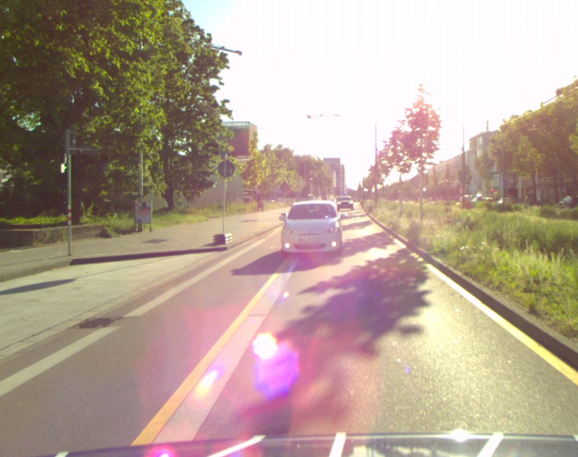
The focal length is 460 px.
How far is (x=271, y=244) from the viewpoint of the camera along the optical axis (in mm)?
17607

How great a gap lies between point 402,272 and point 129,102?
1423cm

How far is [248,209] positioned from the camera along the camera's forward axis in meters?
44.5

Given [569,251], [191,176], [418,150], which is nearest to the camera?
[569,251]

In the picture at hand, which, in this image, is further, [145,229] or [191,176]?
[191,176]

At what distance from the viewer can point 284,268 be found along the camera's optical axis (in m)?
11.4

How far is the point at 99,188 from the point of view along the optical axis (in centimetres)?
1824

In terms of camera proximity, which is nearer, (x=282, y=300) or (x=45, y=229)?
(x=282, y=300)

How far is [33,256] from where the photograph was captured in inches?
525

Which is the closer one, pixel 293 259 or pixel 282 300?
pixel 282 300

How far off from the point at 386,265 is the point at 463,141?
148 feet

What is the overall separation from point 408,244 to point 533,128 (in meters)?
62.4

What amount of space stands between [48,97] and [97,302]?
880 centimetres

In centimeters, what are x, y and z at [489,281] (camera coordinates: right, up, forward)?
(341, -89, 753)

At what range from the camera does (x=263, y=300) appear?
7.96 metres

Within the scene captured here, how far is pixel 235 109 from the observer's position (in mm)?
36095

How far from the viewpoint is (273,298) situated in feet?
26.4

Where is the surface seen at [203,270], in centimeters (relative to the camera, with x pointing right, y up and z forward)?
(-200, -99, 1185)

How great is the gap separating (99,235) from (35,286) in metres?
7.25

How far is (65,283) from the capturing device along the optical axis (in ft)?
34.0

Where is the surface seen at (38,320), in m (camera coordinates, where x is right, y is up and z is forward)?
(-3.67, -1.33, 7.53)

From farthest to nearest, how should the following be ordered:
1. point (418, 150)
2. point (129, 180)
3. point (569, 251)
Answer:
1. point (129, 180)
2. point (418, 150)
3. point (569, 251)

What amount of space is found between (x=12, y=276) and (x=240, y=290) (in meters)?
5.08
